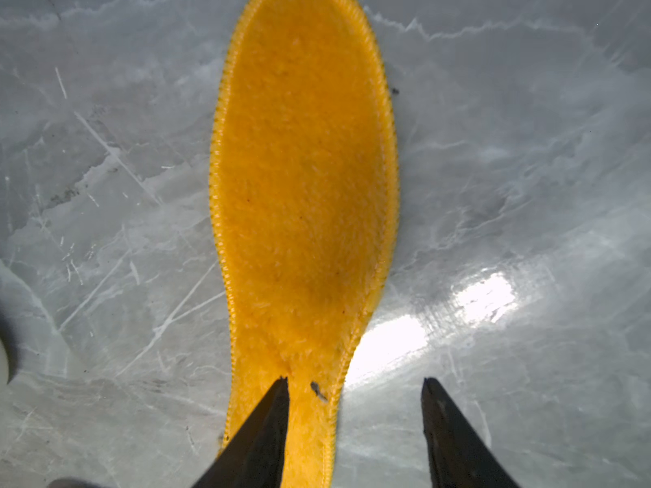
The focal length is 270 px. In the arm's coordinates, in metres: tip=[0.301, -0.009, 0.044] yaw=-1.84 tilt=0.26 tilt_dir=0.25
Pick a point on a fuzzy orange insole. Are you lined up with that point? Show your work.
Fuzzy orange insole: pixel (305, 185)
Going straight down, the gripper lands at: (368, 334)
Offset right in the picture ≈ -0.026 m
Offset up in the picture ≈ 0.065 m
Picture right, in the arm's axes = (cos(yaw), sin(yaw)) = (cos(-1.84), sin(-1.84)) = (-0.266, -0.964)
Picture up, in the arm's axes = (-sin(yaw), cos(yaw)) = (0.964, -0.266)
Move = offset right * picture right + offset up * picture up = -0.026 * (-0.266, -0.964) + 0.065 * (0.964, -0.266) = (0.070, 0.008) m
Target = tip + move = (0.301, -0.009) + (0.070, 0.008) = (0.371, -0.001) m
Distance to move = sqrt(0.070^2 + 0.008^2) = 0.070 m
Lined up (within 0.02 m)? 0.070 >= 0.02, so no
